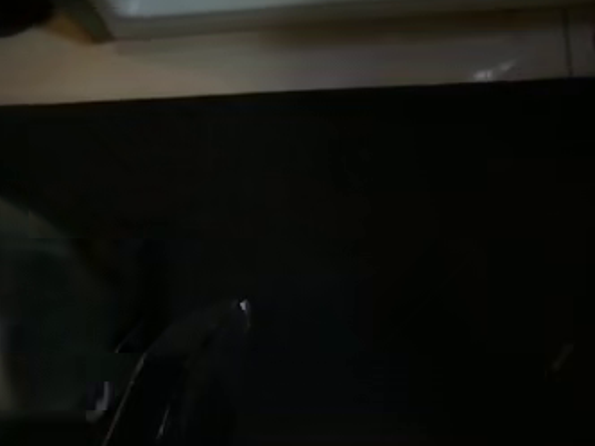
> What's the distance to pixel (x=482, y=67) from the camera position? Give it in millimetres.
About 692 millimeters.
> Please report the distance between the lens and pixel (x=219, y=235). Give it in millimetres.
About 663 millimeters.
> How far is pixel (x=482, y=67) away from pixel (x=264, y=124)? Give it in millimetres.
About 221 millimeters.
